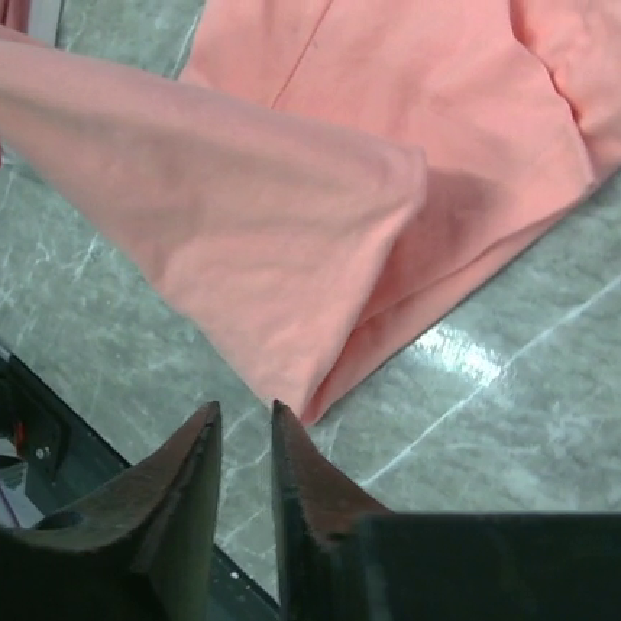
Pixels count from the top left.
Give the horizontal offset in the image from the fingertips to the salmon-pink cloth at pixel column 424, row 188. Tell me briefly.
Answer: My estimate is 68 mm right.
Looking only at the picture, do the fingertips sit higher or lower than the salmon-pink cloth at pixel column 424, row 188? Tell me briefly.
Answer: In the picture, the fingertips appear lower than the salmon-pink cloth at pixel column 424, row 188.
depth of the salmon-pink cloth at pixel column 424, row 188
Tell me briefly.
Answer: Looks like 225 mm.
